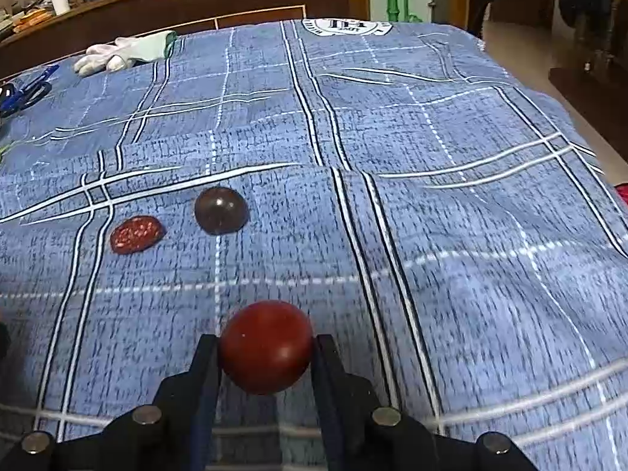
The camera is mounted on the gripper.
- Which edge of the image, right or left, should be trimmed inward to remove the wrinkled red date while keeping the round red fruit at 266,355?
- Left.
- If the aim is to nudge the wrinkled red date so it ends up further from the round red fruit at 266,355, should the gripper contact the wrinkled red date on its left or right side from the camera's perspective?
- Right.
- If the round red fruit at 266,355 is ranked as less distant from the camera than the dark plum, is that ranking wrong or correct?
- Correct.
- Suppose the planner flips the frame vertically. Which side, right or left, holds the dark plum?
- Left.
- Hit the dark plum from its right side, as seen in the image: would it move toward the picture's middle?
- No.
